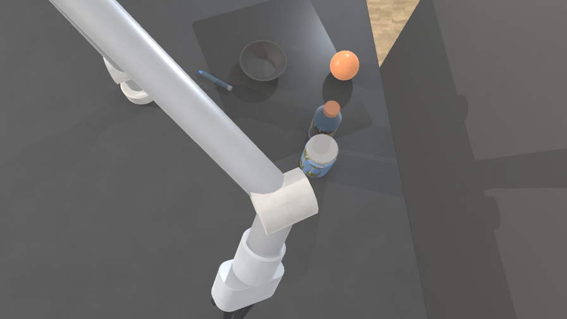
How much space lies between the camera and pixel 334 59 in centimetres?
77.3

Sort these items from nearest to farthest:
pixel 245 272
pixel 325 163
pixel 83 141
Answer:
pixel 245 272 < pixel 325 163 < pixel 83 141

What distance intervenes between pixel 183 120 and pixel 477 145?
81.5cm

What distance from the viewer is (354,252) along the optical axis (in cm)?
69.8

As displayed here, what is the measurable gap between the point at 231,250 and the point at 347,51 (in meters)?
0.502

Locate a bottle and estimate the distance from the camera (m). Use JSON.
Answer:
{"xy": [326, 119], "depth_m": 0.661}

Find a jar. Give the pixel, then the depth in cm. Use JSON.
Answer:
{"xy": [319, 155], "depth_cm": 64.9}

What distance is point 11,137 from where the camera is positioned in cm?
72.3

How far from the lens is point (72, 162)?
28.15 inches

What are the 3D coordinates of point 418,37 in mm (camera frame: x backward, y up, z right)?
(-1159, 414, 459)

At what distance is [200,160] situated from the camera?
2.412 feet

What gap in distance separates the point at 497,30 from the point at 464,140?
11.34 inches

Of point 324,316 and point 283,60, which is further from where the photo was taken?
point 283,60

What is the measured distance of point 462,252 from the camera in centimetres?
98.6

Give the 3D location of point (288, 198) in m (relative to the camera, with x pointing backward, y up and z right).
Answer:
(-0.371, -0.042, 0.005)

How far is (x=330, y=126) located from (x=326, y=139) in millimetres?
30

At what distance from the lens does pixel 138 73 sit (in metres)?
0.339

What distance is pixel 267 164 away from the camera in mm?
376

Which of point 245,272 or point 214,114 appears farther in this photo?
point 245,272

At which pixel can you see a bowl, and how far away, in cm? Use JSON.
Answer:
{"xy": [263, 60], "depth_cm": 81.5}

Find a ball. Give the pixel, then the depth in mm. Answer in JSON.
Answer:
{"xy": [344, 65], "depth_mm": 760}
